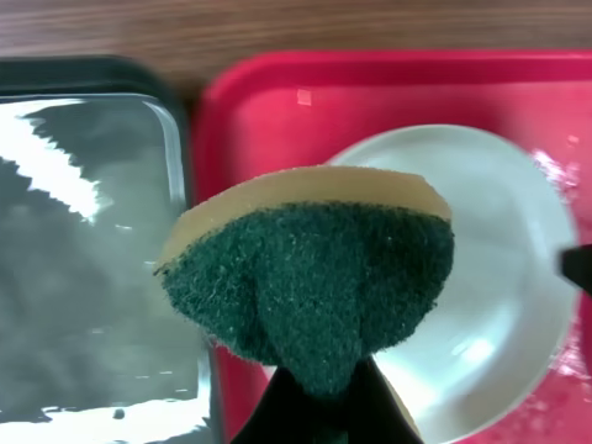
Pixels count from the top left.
The green sponge stays put while the plate at column 465, row 369 is moved to it. Is that move closer to the camera or farther from the camera? Closer
Locate the plate at column 465, row 369 first; is the green sponge on its left or right side in the image? Left
To place the green sponge at the plate at column 465, row 369, would a person move it down or up in the picture? Down
Does the green sponge have a width above 8 cm? True or false? False
